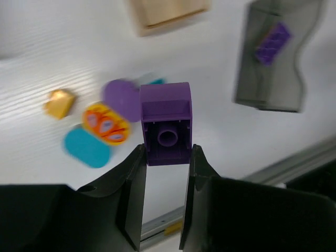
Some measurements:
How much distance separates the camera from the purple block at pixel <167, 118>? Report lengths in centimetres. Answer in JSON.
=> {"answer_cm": 12.3}
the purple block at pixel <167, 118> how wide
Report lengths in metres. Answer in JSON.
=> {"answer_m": 0.031}
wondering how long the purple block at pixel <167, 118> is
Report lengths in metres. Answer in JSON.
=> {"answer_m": 0.055}
